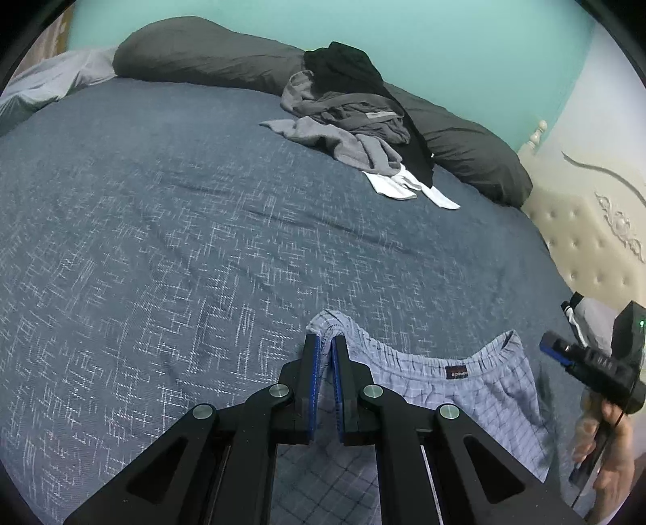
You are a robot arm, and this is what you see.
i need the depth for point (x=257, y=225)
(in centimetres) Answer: 23.1 centimetres
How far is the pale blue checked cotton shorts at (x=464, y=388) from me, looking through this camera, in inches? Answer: 7.7 inches
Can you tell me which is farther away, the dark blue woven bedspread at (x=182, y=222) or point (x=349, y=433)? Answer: the dark blue woven bedspread at (x=182, y=222)
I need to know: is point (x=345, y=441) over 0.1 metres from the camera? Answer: no
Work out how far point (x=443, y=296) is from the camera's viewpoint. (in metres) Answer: 0.282 metres
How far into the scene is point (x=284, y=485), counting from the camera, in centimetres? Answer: 10.8 centimetres
